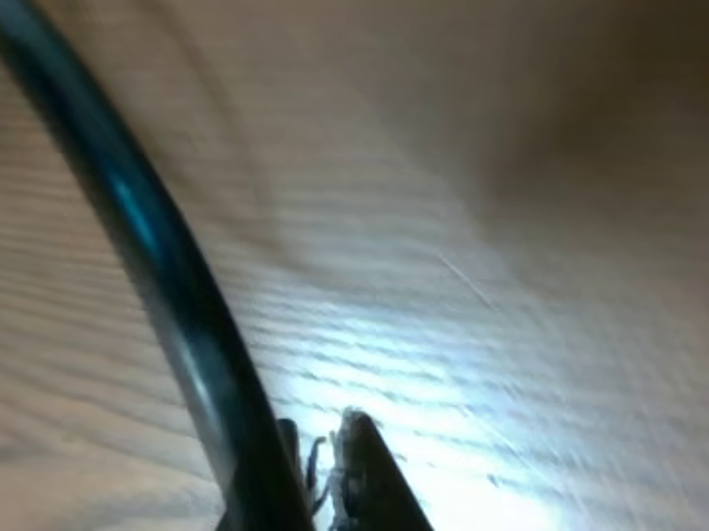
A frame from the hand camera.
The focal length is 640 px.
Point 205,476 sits 0.185 m from the camera.
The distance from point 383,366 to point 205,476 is 0.066 m.
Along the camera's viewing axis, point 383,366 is 0.164 m out.
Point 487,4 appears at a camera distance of 0.143 m.
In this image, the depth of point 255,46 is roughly 0.159 m.
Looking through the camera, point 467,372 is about 0.159 m away.
